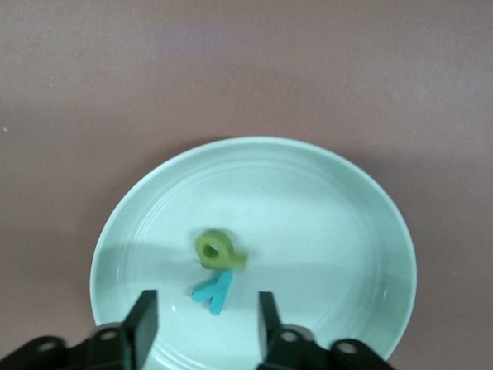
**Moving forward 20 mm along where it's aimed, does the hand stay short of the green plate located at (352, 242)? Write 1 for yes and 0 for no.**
1

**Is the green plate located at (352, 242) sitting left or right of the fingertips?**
Right!

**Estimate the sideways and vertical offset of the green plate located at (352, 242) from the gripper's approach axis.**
Right: 90 mm; up: 23 mm

